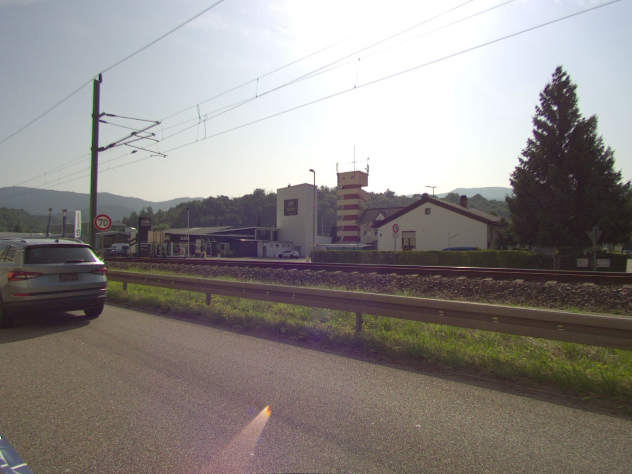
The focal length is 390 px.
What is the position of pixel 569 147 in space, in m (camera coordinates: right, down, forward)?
(15.98, -5.49, 25.57)

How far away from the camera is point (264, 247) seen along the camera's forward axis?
7516cm

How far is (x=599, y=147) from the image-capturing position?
1068 inches

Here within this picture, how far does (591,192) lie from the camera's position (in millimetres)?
24408

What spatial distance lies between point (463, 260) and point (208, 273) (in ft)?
52.7

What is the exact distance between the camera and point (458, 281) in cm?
1023

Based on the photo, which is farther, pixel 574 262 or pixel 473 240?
pixel 473 240

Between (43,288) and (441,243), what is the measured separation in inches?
1183

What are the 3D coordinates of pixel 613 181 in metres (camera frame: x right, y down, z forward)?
(18.45, -3.33, 25.29)

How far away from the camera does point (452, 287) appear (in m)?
9.13

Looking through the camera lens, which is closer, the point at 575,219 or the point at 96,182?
the point at 96,182

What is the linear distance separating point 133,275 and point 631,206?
98.8 ft

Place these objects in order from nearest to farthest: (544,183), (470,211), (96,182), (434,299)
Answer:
(434,299), (96,182), (544,183), (470,211)

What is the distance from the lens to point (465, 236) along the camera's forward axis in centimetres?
3106

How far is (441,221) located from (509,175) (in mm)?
5862

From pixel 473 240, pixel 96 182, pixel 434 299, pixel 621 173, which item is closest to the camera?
pixel 434 299

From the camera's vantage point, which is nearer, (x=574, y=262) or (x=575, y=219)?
(x=574, y=262)

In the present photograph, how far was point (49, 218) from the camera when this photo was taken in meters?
72.3

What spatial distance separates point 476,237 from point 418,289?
23219 millimetres

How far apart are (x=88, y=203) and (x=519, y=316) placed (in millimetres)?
19377

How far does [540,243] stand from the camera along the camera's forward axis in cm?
2520

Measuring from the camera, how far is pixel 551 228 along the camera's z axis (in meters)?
25.3

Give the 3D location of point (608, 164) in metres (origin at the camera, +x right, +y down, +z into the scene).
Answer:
(18.24, -4.38, 25.43)
